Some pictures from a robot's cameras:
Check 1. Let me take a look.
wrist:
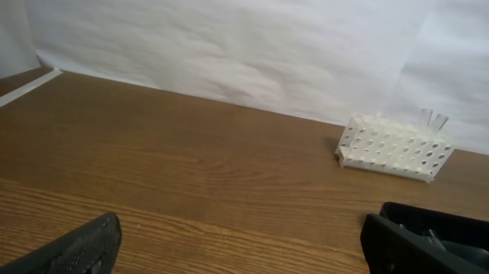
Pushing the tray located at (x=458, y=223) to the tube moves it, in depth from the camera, farther
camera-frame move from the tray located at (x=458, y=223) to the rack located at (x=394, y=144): 0.7 inches to the left, 4.1 inches up and 4.5 inches forward
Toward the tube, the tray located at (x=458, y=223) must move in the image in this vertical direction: up.
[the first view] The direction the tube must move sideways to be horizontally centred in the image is left.
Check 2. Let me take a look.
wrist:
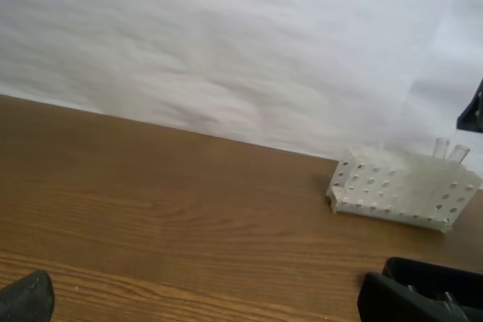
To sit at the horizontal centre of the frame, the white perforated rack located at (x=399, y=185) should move left.
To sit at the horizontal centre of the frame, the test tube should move left.
